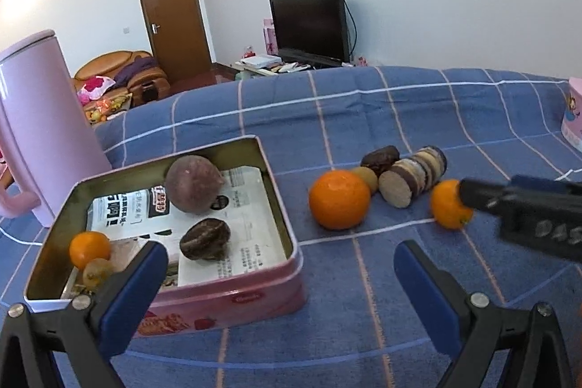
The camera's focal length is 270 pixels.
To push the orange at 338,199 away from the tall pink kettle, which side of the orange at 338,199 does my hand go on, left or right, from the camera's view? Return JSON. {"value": "left"}
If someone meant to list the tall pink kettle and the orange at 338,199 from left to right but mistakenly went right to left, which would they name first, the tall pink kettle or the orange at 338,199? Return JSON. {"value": "the orange"}
